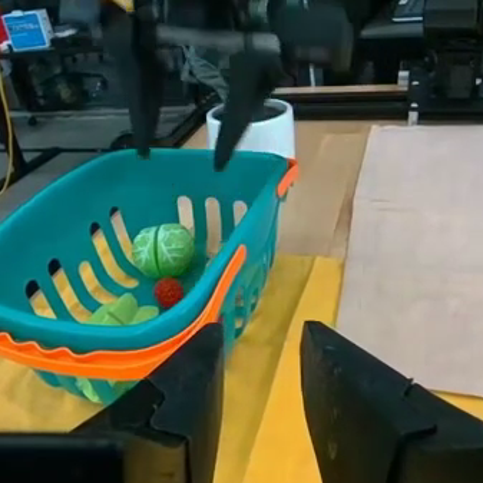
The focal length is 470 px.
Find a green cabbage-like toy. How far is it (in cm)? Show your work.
Pixel: (162, 244)
Edges: (133, 255), (194, 246)
Span in the image = sqrt((194 - 133)^2 + (255 - 246)^2) = 62 px
True span ≈ 5.0 cm
Distance from the camera = focal length * true span / span in the image = 470 * 5.0 / 62 = 37.9 cm
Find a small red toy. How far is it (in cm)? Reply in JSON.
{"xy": [168, 287], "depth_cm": 35.5}
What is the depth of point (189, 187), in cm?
40.4
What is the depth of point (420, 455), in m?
0.054
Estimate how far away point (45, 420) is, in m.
0.291
